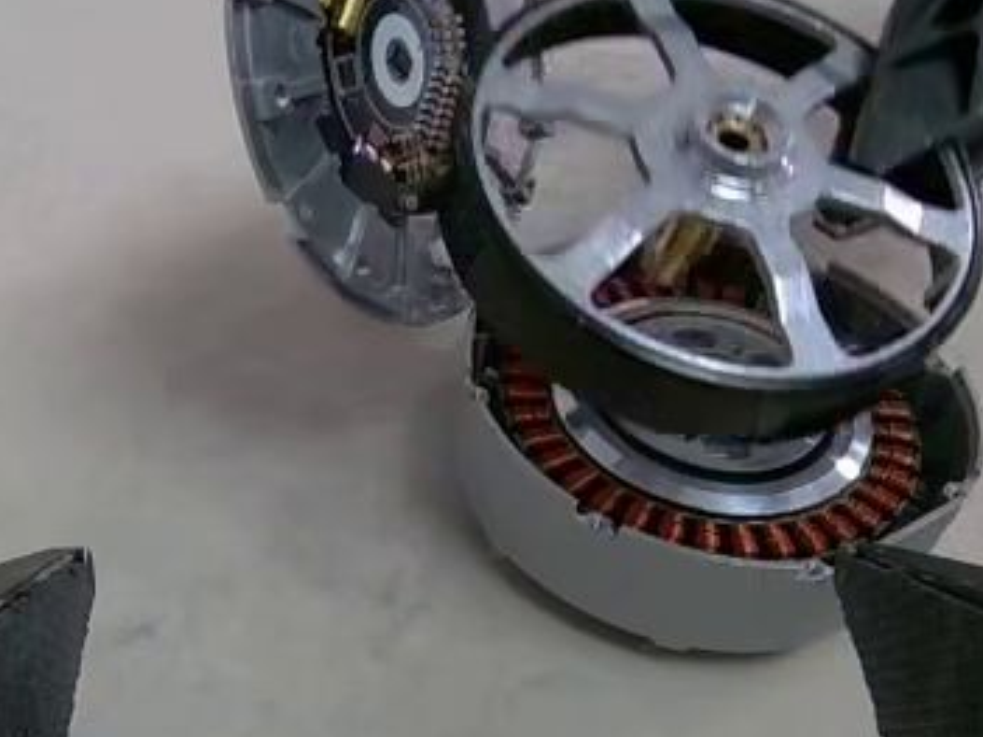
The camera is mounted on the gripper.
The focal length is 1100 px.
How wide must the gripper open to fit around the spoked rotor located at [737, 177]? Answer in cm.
8
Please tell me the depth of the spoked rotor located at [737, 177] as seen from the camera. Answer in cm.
16
